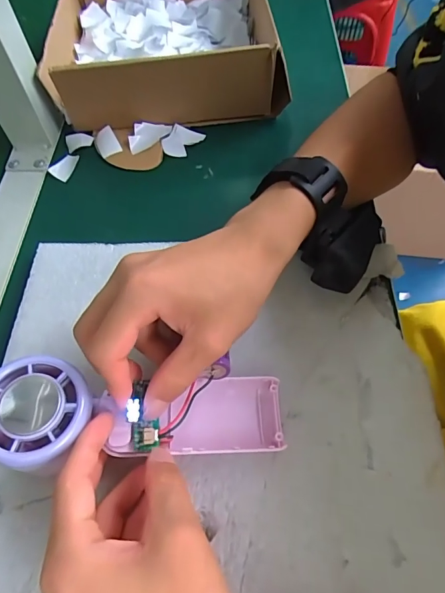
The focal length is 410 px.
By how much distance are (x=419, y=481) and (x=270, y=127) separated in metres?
0.330

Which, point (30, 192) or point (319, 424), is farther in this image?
point (30, 192)

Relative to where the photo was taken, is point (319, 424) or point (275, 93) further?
point (275, 93)

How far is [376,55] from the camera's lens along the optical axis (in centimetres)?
141.2

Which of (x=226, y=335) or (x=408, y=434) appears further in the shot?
(x=408, y=434)

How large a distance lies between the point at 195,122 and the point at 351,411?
0.302m

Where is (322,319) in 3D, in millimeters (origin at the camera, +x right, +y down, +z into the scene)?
(71, 16, 289)

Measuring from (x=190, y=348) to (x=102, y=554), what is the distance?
9.5 cm

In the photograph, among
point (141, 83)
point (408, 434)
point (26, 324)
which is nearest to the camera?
point (408, 434)

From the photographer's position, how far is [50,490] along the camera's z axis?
0.243m

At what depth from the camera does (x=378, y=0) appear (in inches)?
44.94

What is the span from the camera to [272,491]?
0.242 m

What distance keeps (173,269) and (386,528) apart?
0.182 metres

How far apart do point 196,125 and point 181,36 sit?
115 mm

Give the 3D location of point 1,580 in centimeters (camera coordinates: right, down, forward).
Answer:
(-11.6, 14.8, 22.2)

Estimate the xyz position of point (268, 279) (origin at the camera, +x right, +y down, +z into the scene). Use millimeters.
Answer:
(26, -10, 228)

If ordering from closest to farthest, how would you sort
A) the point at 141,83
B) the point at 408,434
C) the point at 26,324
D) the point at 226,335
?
the point at 226,335
the point at 408,434
the point at 26,324
the point at 141,83

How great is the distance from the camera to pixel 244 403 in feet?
0.844

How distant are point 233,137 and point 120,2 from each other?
22.9 centimetres

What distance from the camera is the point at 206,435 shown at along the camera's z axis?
0.815ft

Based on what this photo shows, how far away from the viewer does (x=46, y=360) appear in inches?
8.89

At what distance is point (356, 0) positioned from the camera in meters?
1.089

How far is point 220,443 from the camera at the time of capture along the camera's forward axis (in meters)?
0.248
